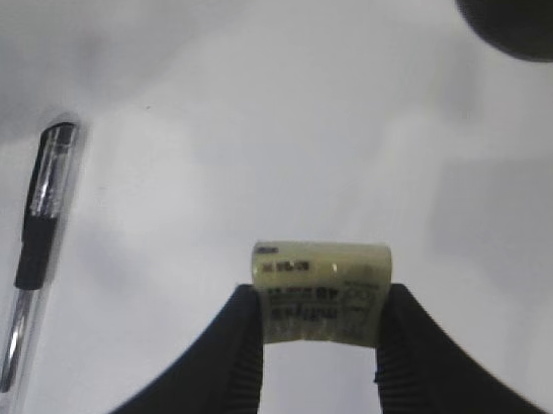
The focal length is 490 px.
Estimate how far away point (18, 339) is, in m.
0.209
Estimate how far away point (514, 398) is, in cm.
7.3
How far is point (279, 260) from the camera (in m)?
0.113
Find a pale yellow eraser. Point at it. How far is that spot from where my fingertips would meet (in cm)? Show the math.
Where the fingertips would meet: at (318, 299), depth ≈ 12.1 cm
Pale yellow eraser: at (320, 293), depth ≈ 11.3 cm
Forward = object depth - fingertip depth = 11.3 - 12.1 = -0.8 cm
Right of the fingertips ≈ 0.1 cm
Down from the fingertips ≈ -0.3 cm
Distance = √(forward² + right² + down²) = √((-0.8)² + 0.1² + (-0.3)²) = 0.9 cm
